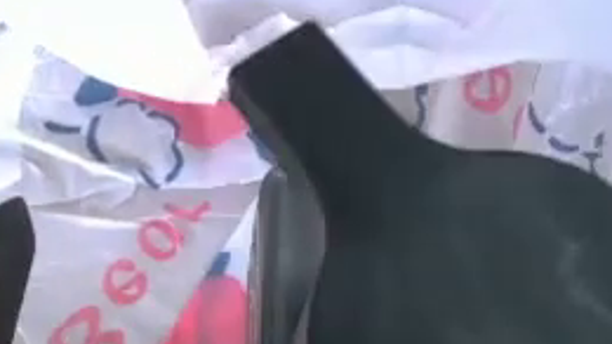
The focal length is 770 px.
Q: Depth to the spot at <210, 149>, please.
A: Approx. 183 mm.
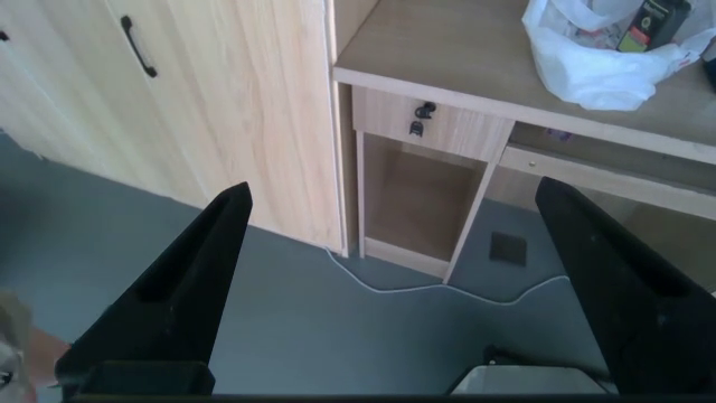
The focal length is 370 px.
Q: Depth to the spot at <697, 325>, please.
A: Approx. 73 mm.
